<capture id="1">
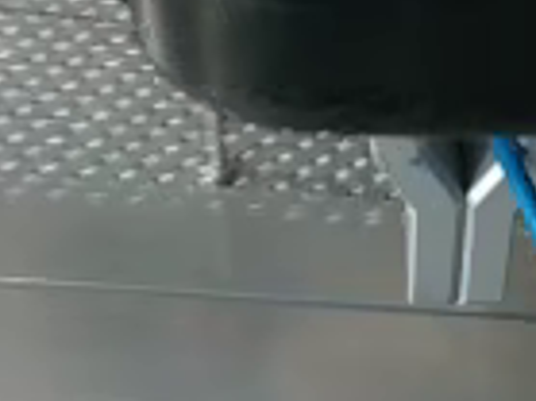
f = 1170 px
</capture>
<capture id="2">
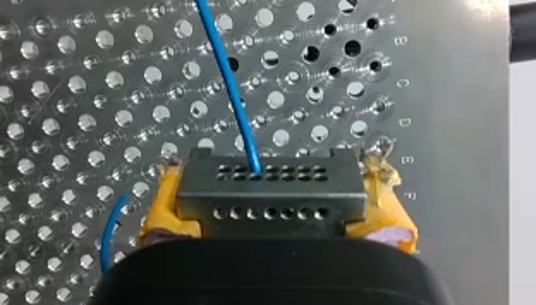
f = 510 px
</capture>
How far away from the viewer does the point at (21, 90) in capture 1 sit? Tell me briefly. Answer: Close to 25.4 inches.
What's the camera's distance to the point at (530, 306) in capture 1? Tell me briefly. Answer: 21.7 inches from the camera.
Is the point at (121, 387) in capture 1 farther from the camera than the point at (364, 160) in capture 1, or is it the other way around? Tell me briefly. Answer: the point at (364, 160) in capture 1
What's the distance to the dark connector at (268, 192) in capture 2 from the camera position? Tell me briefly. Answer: Roughly 4.6 inches from the viewpoint.
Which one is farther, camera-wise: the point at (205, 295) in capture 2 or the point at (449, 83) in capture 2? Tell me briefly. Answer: The point at (449, 83) in capture 2 is farther.
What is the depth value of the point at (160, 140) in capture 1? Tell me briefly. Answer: It's about 24.5 inches away.
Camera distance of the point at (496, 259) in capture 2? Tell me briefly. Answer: The point at (496, 259) in capture 2 sits about 11.1 inches away.
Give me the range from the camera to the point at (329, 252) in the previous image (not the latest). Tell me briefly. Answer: Looks like 22.6 inches.
